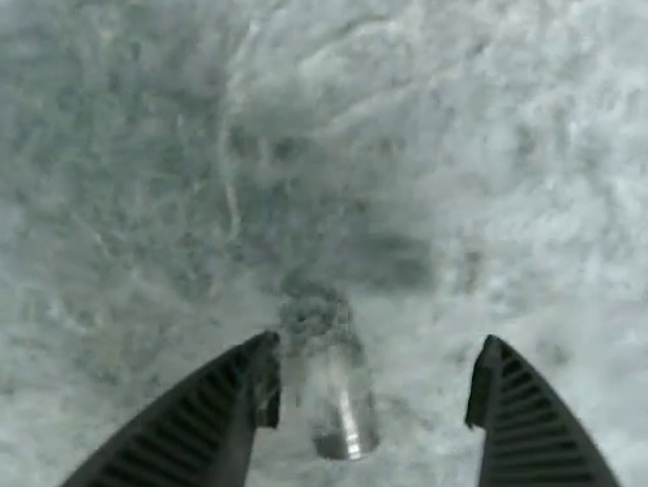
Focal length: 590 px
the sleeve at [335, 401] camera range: 159 mm
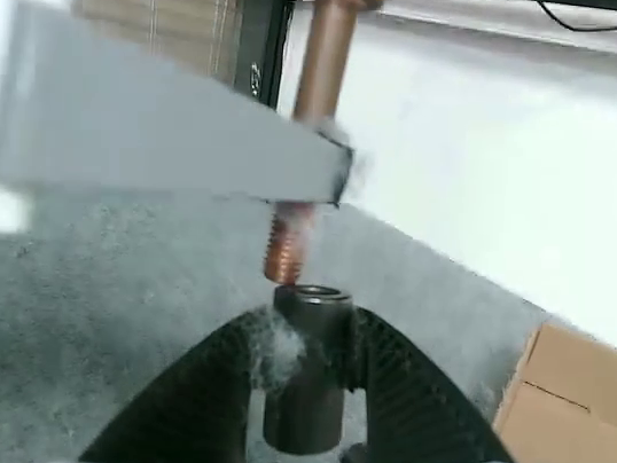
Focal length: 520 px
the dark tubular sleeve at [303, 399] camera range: 119 mm
